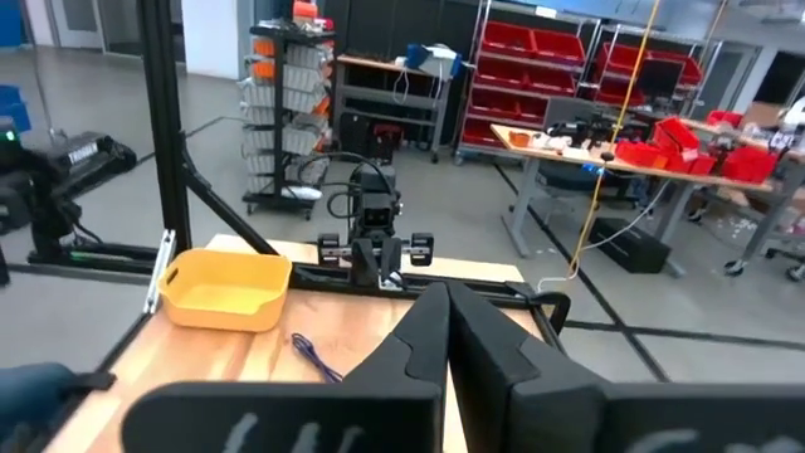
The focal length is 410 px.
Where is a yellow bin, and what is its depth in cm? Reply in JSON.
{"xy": [222, 287], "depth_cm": 74.5}
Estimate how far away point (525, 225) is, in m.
3.189
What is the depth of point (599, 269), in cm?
271.6
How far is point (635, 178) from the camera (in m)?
3.813
